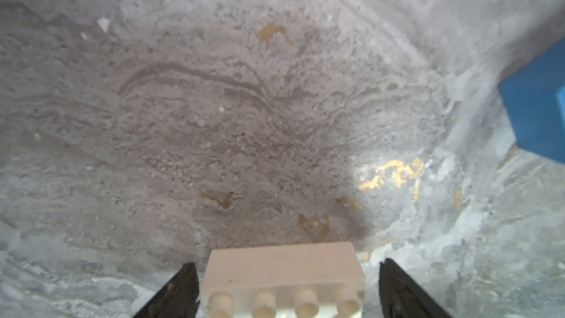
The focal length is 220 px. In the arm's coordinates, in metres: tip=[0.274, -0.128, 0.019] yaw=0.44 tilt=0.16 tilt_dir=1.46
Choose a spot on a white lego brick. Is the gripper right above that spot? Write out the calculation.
White lego brick: pixel (283, 284)
Going straight down, the gripper lands at: (289, 269)
Offset right in the image ~ -0.004 m
Offset up in the image ~ 0.008 m, after correcting for the viewing angle (in raw pixels, the point is below the landing spot)
Image right, in the arm's axes = (cos(yaw), sin(yaw)) = (cos(0.44), sin(0.44)) = (0.905, 0.426)
Image up, in the arm's axes = (-sin(yaw), cos(yaw)) = (-0.426, 0.905)
Move = offset right * image right + offset up * image up = -0.004 * (0.905, 0.426) + 0.008 * (-0.426, 0.905) = (-0.007, 0.006) m
New position = tip + move = (0.274, -0.128) + (-0.007, 0.006) = (0.267, -0.122) m
Distance to move = sqrt((-0.007)**2 + 0.006**2) = 0.009 m
Lined up (within 0.02 m)? 0.009 < 0.02, so yes
